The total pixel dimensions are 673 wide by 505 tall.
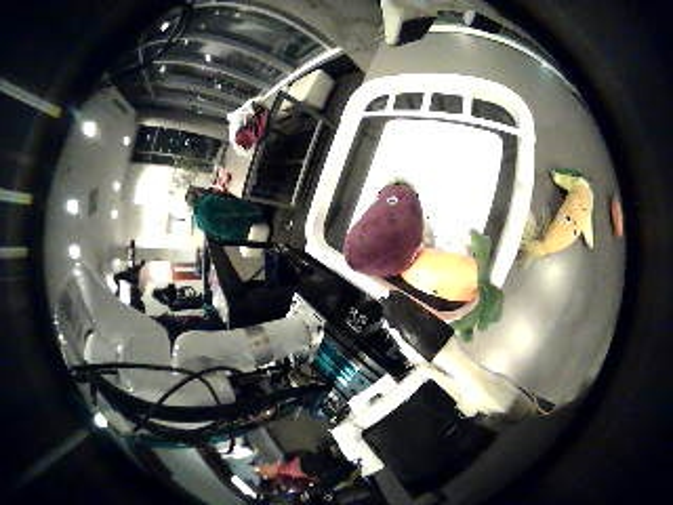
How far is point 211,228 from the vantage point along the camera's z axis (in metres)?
1.461

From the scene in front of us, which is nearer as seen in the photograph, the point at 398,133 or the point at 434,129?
the point at 434,129

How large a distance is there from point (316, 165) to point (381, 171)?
139.5 centimetres

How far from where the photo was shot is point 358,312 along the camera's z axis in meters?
0.364

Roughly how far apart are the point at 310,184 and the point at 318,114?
682mm

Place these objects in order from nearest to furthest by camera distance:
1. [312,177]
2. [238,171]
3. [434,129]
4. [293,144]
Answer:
[434,129], [238,171], [312,177], [293,144]

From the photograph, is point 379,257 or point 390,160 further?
point 390,160

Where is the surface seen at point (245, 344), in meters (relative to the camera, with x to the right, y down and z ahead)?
(-0.181, 0.195, 0.268)

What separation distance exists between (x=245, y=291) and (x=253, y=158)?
0.994 metres

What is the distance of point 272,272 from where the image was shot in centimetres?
130.3

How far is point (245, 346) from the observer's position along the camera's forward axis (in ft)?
0.868

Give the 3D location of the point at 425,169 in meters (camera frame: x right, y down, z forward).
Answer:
(0.173, -0.149, 0.250)

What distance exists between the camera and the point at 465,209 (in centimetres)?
20.4

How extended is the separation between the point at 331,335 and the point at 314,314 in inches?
2.68

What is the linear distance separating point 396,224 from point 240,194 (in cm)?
126.9

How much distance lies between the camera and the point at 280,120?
6.590 ft

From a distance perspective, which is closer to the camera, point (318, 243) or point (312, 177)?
point (318, 243)

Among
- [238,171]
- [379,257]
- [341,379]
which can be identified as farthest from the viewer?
[238,171]

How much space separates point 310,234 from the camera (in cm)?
31.5

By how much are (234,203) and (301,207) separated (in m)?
0.796

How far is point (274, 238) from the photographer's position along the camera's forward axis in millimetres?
1918

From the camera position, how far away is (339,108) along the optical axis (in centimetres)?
130.3

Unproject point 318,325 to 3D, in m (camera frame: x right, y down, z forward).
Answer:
(-0.036, 0.188, 0.368)
